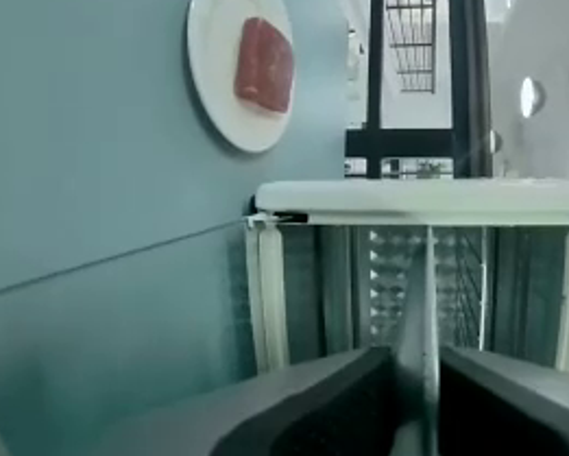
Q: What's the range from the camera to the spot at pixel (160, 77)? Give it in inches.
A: approximately 7.0 in
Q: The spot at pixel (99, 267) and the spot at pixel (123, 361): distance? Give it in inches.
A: approximately 1.9 in
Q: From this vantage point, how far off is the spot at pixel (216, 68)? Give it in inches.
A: approximately 8.4 in
